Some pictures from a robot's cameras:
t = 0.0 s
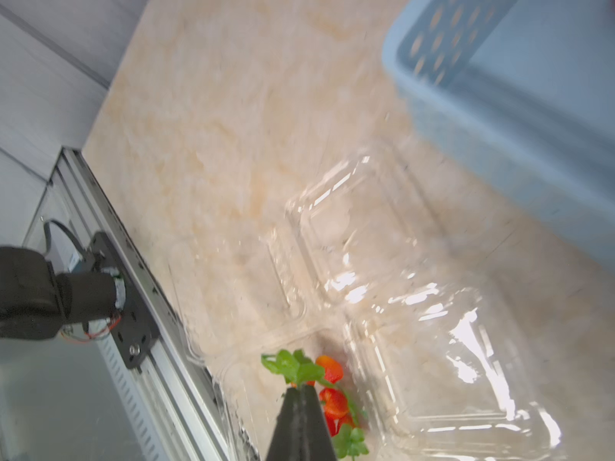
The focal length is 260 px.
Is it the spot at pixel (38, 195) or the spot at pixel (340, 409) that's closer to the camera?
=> spot at pixel (340, 409)
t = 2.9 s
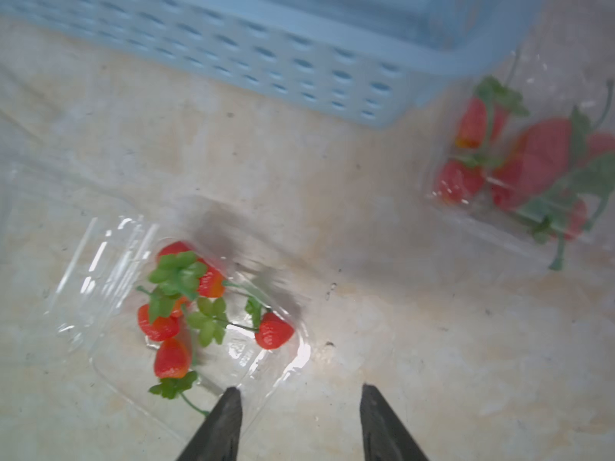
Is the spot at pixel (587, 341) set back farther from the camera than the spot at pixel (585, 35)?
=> yes
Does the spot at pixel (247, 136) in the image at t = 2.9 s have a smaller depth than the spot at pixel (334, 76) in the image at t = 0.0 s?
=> yes
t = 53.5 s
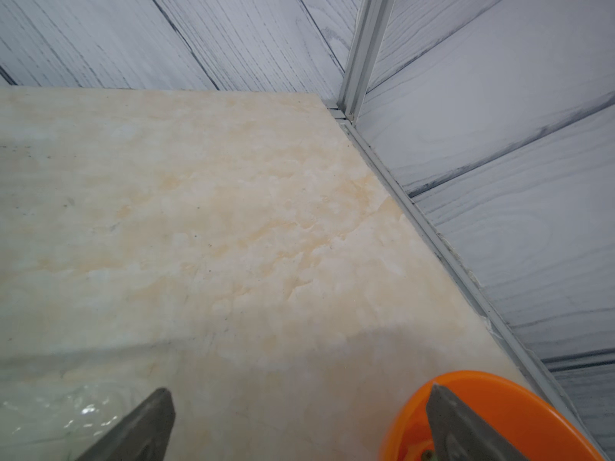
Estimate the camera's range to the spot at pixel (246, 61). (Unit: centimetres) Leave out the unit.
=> 34.6
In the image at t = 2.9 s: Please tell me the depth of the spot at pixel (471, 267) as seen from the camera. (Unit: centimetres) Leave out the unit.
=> 15.0
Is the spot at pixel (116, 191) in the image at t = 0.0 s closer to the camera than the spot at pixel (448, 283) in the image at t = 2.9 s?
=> no
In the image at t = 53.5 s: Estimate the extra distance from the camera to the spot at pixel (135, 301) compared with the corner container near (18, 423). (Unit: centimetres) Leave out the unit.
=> 4.6
